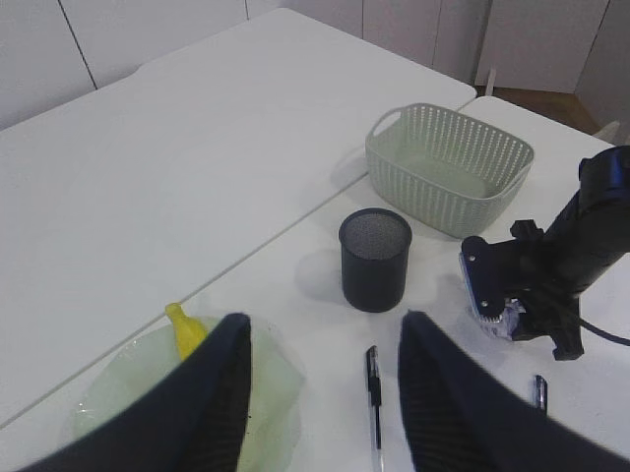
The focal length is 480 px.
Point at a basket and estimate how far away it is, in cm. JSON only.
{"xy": [447, 167], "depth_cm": 76.0}
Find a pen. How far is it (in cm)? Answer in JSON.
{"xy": [372, 354], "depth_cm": 54.9}
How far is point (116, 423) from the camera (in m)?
0.07
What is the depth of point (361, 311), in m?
0.60
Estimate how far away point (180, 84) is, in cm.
99.2
